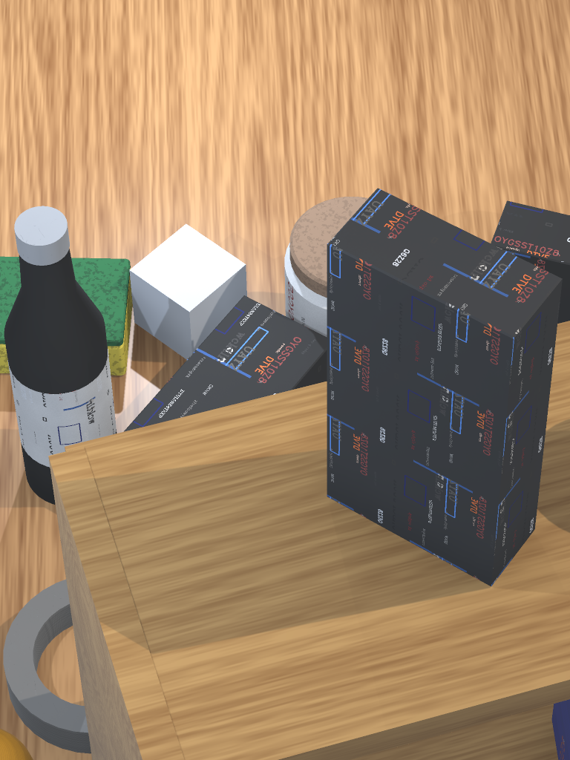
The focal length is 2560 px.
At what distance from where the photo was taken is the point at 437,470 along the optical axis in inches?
45.49

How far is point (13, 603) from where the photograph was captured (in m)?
1.562

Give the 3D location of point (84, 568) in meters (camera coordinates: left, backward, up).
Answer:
(0.095, -1.206, -0.089)

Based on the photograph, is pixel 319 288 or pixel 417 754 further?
pixel 319 288

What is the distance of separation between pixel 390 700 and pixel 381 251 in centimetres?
21.4

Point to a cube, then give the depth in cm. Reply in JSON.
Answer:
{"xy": [185, 289], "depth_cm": 164.6}

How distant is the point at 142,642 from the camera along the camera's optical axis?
118.0 cm

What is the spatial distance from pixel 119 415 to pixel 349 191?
0.245 m

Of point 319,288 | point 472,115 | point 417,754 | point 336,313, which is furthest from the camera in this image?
point 472,115

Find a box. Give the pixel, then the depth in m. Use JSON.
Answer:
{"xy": [437, 383], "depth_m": 1.107}

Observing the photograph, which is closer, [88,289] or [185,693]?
[185,693]

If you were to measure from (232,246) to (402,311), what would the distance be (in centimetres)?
66.2

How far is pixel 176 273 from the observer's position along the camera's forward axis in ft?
5.429

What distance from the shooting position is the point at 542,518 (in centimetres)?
122.1

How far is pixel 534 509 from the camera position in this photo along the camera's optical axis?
47.18 inches

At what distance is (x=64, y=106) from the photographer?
71.80 inches

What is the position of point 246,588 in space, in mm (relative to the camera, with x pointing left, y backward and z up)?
(18, -1198, -97)

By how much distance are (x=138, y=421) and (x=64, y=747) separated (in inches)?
7.98

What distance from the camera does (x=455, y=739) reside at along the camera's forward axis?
4.852 feet
